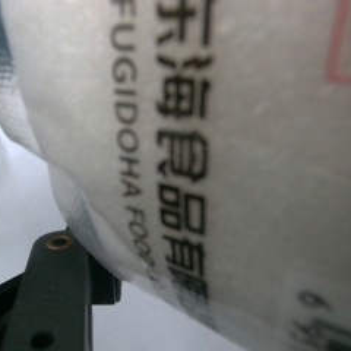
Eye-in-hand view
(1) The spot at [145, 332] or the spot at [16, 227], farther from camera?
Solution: the spot at [16, 227]
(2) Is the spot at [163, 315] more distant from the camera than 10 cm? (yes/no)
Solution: yes
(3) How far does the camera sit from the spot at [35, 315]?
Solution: about 6.1 cm
